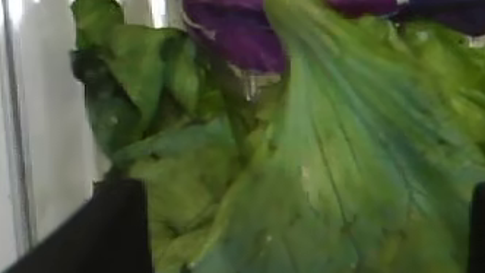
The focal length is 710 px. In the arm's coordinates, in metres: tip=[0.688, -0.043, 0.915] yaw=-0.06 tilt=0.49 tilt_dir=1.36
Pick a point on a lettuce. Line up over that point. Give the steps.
Lettuce: at (349, 193)
Spot straight below the gripper: (291, 199)
Offset right in the image ≈ 0.014 m
Offset up in the image ≈ 0.002 m
Image right, in the arm's axes = (cos(yaw), sin(yaw)) = (cos(-0.06), sin(-0.06)) = (0.998, -0.060)
Image up, in the arm's axes = (-sin(yaw), cos(yaw)) = (0.060, 0.998)
Move = offset right * image right + offset up * image up = 0.014 * (0.998, -0.060) + 0.002 * (0.060, 0.998) = (0.014, 0.001) m
Goal = tip + move = (0.688, -0.043) + (0.014, 0.001) = (0.702, -0.042) m
Distance to move = sqrt(0.014^2 + 0.001^2) = 0.014 m
Lined up before moving (within 0.02 m)? 0.014 < 0.02, so yes
